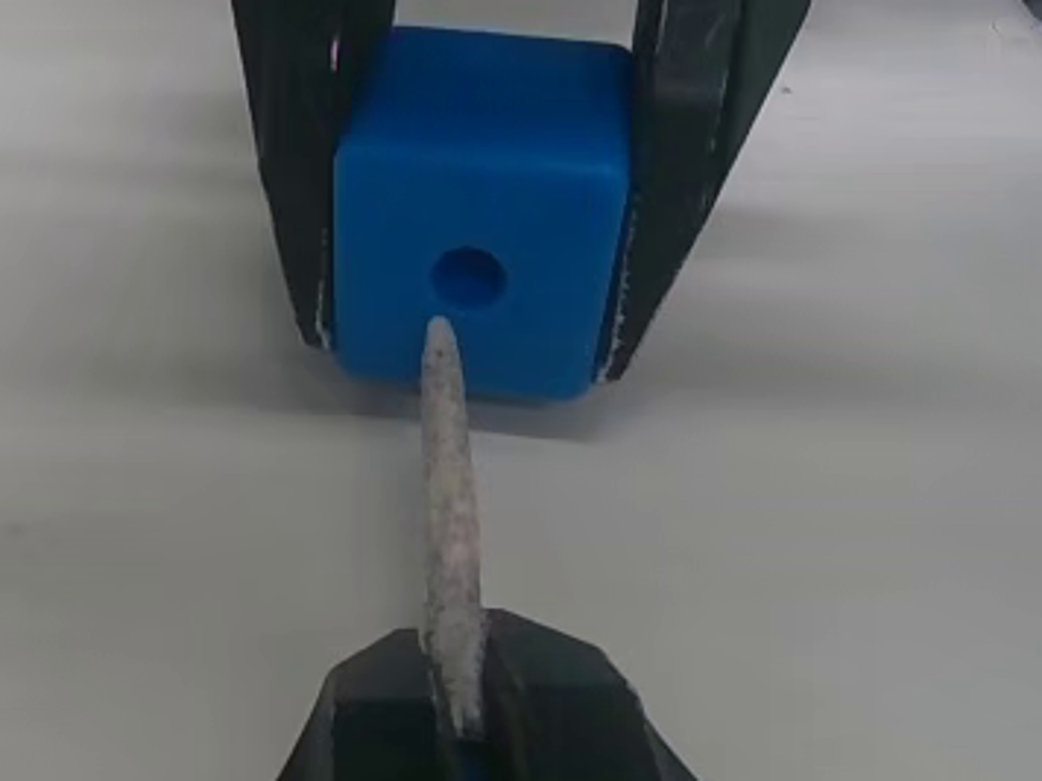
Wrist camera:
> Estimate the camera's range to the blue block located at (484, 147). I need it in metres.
0.11 metres
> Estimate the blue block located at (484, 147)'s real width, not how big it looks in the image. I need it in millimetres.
29 millimetres
